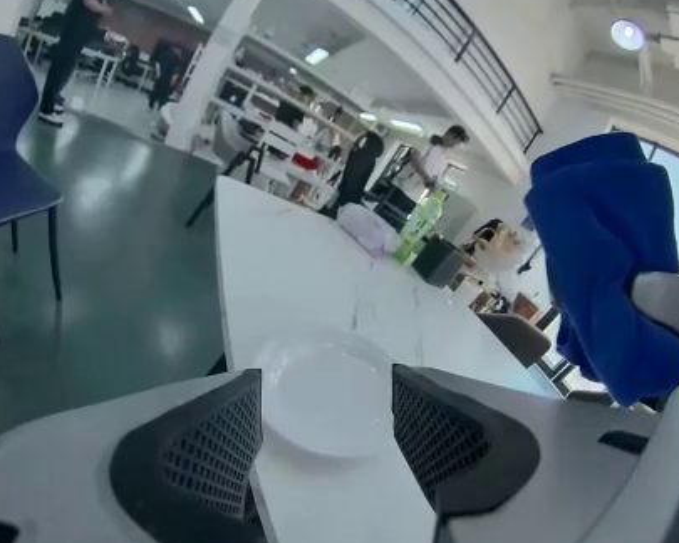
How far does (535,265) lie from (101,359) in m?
5.21

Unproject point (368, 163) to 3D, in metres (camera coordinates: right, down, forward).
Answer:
(0.205, -0.748, 1.659)

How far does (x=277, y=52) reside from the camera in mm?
2182

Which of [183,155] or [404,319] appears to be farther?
[183,155]

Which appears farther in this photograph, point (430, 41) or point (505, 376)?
point (430, 41)

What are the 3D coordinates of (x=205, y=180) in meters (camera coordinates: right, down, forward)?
(-1.337, -0.897, 2.226)

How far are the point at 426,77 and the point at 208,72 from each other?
271.6 centimetres

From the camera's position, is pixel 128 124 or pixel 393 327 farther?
pixel 128 124

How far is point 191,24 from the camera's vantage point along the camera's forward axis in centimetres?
399.2

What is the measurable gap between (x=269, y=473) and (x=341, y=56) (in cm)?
495.6

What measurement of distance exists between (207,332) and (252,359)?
1002 mm

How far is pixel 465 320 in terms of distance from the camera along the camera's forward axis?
23.82 inches

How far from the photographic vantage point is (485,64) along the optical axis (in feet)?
9.82

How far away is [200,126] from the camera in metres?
2.49

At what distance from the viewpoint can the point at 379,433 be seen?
203 millimetres

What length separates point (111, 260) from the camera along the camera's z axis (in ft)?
3.09

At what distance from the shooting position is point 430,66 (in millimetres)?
2639

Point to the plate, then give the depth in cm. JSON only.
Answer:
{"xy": [324, 399], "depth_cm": 20.3}
